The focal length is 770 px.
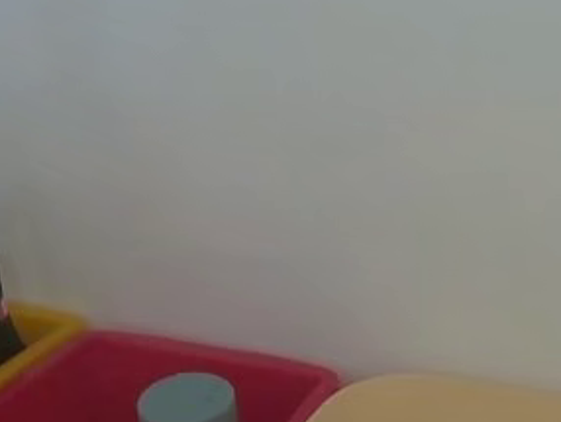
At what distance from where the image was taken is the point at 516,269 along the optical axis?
15.33 inches

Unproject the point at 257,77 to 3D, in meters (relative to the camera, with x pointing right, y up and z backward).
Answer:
(-0.011, 0.070, -0.427)

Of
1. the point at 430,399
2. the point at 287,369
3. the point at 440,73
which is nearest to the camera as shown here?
the point at 440,73

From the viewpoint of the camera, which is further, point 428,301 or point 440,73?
point 428,301

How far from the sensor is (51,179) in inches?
20.11

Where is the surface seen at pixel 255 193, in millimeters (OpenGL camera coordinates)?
(-13, 9, -449)

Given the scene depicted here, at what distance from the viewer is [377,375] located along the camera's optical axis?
416mm

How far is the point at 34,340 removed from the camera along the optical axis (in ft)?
1.735

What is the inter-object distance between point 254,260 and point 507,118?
0.172 m

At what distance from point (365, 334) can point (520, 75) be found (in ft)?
0.560

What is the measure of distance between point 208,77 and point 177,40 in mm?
25

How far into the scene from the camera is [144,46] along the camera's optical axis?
45.1 cm

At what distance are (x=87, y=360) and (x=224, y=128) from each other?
0.576ft

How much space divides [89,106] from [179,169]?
2.58 inches

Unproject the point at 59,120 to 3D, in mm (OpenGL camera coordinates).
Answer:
(-130, 52, -494)

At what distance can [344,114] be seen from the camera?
1.345 ft

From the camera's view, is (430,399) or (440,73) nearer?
(440,73)

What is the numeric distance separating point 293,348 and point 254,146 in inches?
4.83

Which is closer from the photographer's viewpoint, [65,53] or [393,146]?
[393,146]

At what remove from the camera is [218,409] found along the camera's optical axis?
1.274ft

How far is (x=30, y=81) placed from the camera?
0.494 m

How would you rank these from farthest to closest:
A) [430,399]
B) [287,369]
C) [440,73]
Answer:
[287,369], [430,399], [440,73]

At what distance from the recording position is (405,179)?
405 millimetres
